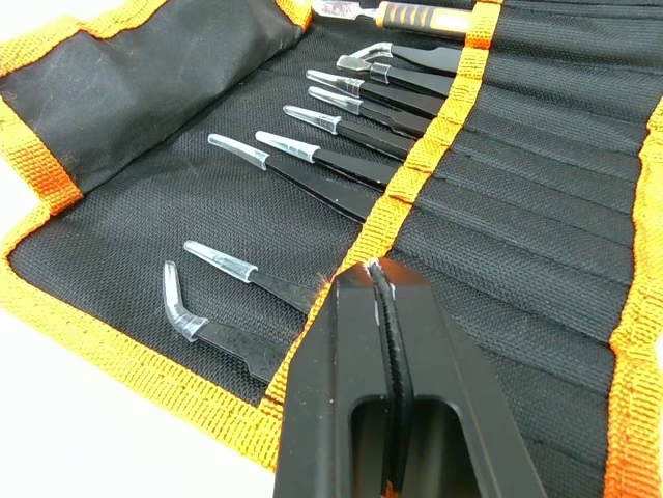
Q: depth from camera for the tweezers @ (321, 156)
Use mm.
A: 138 millimetres, roughly.
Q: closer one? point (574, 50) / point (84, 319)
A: Point (84, 319) is closer to the camera.
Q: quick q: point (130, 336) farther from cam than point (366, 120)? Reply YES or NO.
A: NO
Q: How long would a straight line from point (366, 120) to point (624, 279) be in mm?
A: 98 millimetres or so.
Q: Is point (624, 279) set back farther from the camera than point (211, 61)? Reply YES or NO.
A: NO
